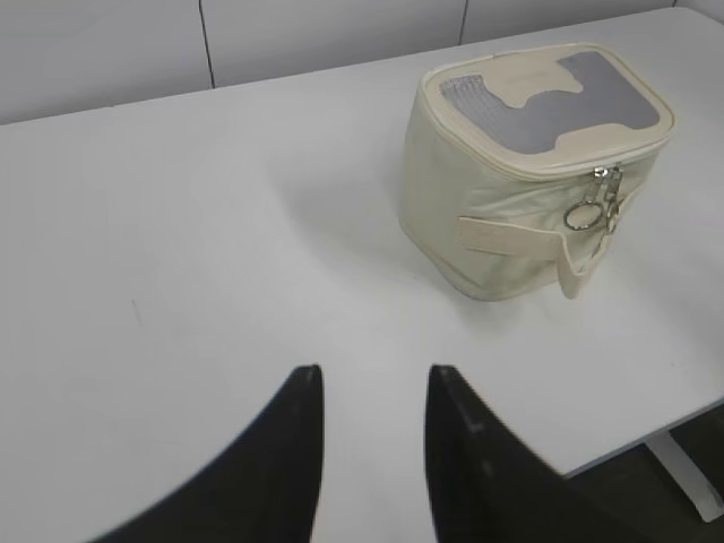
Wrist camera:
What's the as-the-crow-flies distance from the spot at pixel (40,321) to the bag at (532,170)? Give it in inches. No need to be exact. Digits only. 15
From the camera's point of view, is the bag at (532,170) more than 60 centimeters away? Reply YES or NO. NO
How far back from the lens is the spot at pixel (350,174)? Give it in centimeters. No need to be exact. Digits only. 58
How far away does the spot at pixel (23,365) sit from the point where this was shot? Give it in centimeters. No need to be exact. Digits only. 40
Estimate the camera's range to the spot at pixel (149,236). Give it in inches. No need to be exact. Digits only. 20
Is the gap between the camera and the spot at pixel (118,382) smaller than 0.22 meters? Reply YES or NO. NO
